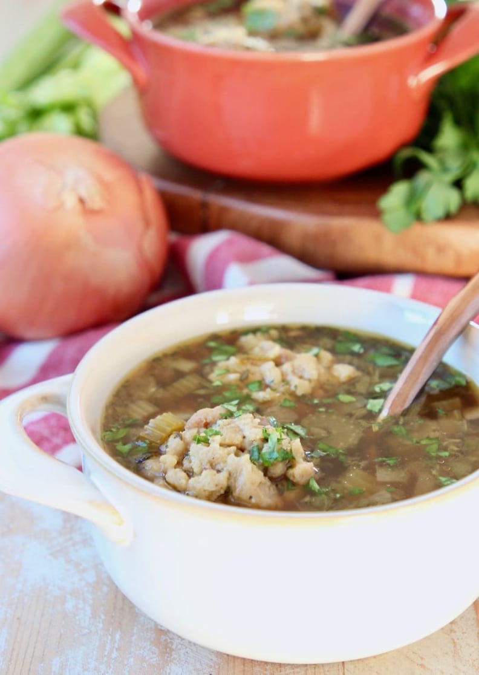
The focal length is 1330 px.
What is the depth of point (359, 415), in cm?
45.9
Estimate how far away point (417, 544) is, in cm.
38.9
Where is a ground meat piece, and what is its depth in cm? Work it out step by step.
Position in the image: (251, 484)
Edge pixels: (228, 458), (273, 507)
Apparent span = sqrt((273 - 228)**2 + (507 - 458)**2) = 67 px
True span ~ 2.1 cm
Depth = focal length * true span / apparent span = 1330 * 2.1 / 67 = 41.7 cm
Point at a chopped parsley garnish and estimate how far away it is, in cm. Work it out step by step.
Position in the image: (270, 449)
Edge pixels: (251, 461), (281, 438)
Apparent span = sqrt((281 - 251)**2 + (461 - 438)**2) = 38 px
True span ~ 1.2 cm
Depth = focal length * true span / apparent span = 1330 * 1.2 / 38 = 42.0 cm
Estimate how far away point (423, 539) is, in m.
0.389
